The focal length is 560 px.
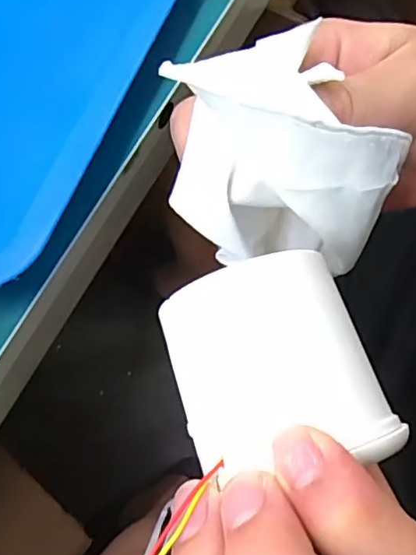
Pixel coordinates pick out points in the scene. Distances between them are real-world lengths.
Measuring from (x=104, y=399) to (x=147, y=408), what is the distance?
8.0 cm

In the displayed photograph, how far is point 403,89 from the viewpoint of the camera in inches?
6.90

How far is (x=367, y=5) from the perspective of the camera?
36.79 inches

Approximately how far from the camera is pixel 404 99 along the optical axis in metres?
0.17

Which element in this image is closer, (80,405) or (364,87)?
(364,87)

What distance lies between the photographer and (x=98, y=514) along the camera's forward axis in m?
0.88

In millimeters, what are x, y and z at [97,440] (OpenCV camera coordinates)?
(-184, 273, 934)

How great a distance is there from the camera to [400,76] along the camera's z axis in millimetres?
175

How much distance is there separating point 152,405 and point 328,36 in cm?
87.2

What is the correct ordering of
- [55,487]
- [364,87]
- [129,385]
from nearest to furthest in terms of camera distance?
[364,87]
[55,487]
[129,385]

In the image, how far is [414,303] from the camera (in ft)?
1.31

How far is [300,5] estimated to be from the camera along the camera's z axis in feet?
2.98

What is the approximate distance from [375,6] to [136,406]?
79.3 cm

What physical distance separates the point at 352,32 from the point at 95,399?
853 millimetres

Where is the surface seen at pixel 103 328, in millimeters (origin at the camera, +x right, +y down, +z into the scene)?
(-182, 90, 975)

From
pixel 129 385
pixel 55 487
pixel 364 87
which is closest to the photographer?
pixel 364 87

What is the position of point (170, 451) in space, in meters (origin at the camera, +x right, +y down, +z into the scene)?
(-0.064, 0.304, 0.975)

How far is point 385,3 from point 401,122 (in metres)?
0.90

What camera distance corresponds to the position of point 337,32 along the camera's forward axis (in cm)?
18.9

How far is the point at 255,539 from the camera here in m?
0.11

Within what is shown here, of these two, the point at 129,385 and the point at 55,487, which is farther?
the point at 129,385

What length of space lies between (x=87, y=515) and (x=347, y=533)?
2.801 feet

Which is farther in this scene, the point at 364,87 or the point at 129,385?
the point at 129,385
